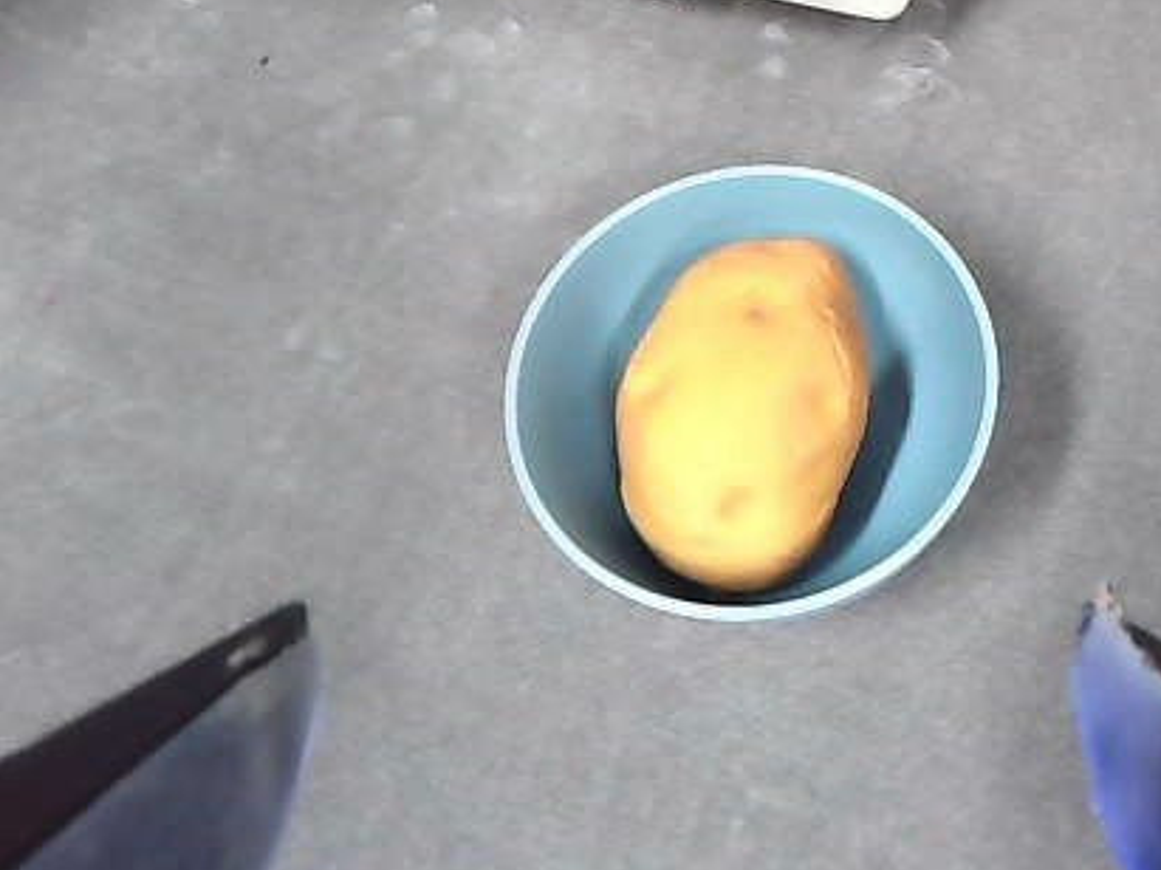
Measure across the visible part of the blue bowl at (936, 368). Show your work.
Real size ≈ 12.0 cm
Edges: (507, 394), (998, 394)
Apparent size = 998 - 507 = 491 px
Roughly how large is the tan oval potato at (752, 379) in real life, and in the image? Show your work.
Real size ≈ 9.1 cm
Edges: (679, 571), (806, 241)
Apparent size = √((806 - 679)² + (571 - 241)²) = 354 px
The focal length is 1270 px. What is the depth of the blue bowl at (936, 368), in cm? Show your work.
Distance = focal length · real size / apparent size = 1270 · 12.0 / 491 = 31.0 cm
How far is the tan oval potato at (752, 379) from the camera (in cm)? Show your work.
Distance = focal length · real size / apparent size = 1270 · 9.1 / 354 = 32.6 cm
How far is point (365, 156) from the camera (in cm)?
43.0
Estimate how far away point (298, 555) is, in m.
0.373
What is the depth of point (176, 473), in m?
0.391
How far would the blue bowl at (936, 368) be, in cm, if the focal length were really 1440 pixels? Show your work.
Distance = focal length · real size / apparent size = 1440 · 12.0 / 491 = 35.2 cm
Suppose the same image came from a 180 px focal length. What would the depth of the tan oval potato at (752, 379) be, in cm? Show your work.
Distance = focal length · real size / apparent size = 180 · 9.1 / 354 = 4.6 cm
